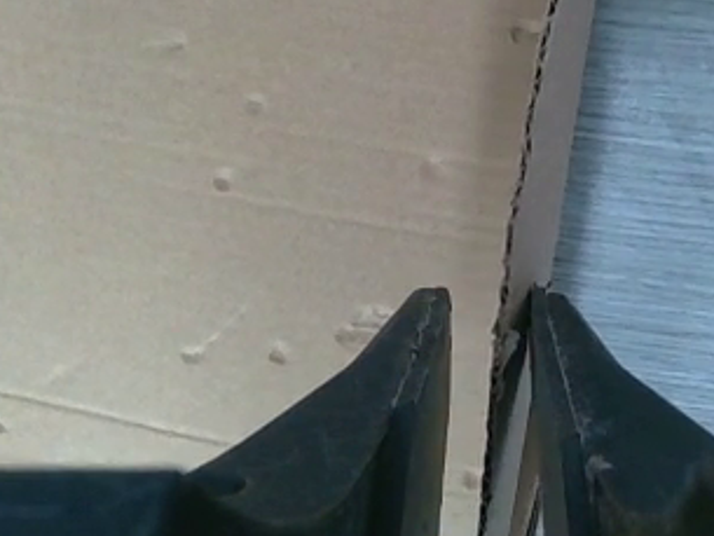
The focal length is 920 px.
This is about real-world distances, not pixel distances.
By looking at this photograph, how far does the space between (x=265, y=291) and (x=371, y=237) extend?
37 millimetres

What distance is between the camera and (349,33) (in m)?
0.205

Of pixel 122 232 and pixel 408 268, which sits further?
pixel 122 232

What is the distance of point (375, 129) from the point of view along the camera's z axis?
0.710 feet

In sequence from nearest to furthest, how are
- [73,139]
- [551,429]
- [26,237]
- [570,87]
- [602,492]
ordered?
1. [602,492]
2. [551,429]
3. [570,87]
4. [73,139]
5. [26,237]

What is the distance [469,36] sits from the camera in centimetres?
19.6

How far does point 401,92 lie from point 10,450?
198 millimetres

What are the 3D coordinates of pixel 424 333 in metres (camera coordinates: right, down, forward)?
(0.009, 0.009, 0.125)

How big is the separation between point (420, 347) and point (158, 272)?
158 millimetres

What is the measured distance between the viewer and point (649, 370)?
0.229m

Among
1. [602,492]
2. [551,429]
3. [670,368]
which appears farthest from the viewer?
[670,368]

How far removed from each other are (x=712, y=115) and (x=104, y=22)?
143 millimetres

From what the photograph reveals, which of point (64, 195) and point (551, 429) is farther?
point (64, 195)

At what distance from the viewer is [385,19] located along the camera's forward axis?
0.200 meters

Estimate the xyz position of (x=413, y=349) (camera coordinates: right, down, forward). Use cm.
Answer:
(0.7, 1.0, 11.6)

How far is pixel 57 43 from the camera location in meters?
0.232

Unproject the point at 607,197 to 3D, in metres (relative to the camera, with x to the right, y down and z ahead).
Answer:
(0.058, -0.016, 0.206)

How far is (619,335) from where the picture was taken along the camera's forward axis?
22.6cm

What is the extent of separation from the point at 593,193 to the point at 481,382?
6.7 centimetres

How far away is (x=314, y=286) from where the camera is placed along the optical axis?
24.8cm

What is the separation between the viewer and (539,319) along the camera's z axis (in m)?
0.130

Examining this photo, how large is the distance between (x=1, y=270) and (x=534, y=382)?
192 millimetres

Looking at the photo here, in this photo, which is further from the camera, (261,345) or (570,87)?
(261,345)
